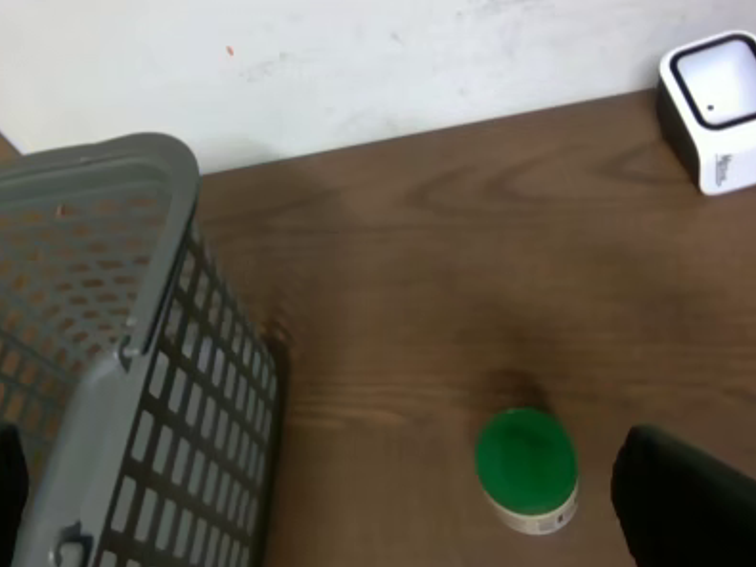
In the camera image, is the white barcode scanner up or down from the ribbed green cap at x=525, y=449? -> up
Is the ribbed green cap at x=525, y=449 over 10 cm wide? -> nope
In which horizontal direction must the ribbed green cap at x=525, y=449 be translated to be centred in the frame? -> left
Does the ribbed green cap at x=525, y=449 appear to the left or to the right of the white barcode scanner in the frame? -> left
